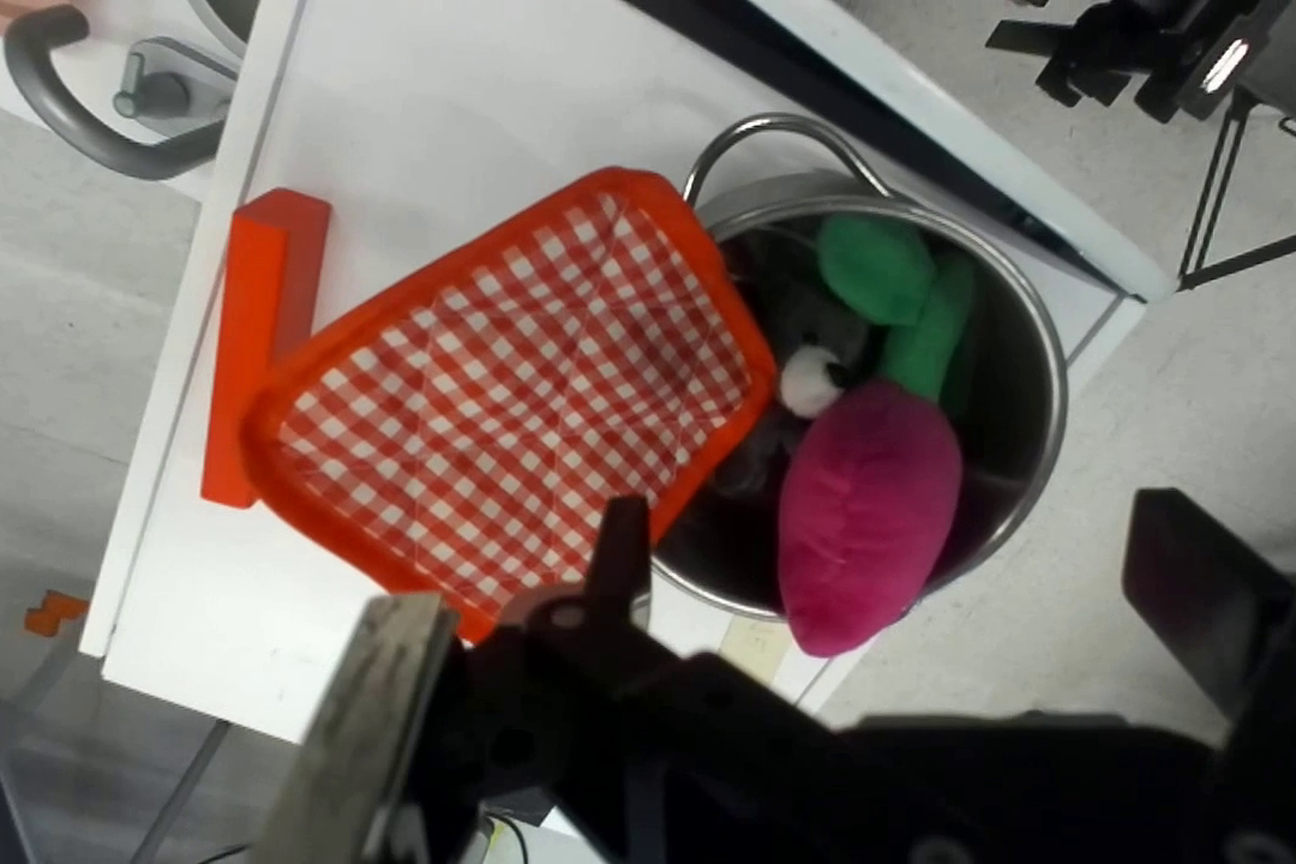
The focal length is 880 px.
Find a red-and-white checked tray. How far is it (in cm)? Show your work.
Location: (532, 384)
Edges: (309, 535), (735, 292)
Size in the image = sqrt((735 - 309)**2 + (535 - 292)**2) = 490 px
Physical size ~ 10.7 cm
Distance from the camera = focal length * physical size / size in the image = 880 * 10.7 / 490 = 19.2 cm
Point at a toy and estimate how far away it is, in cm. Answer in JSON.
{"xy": [868, 516], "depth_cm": 21.5}
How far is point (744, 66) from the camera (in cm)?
24.4
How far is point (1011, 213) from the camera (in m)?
0.256
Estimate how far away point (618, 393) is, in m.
0.211
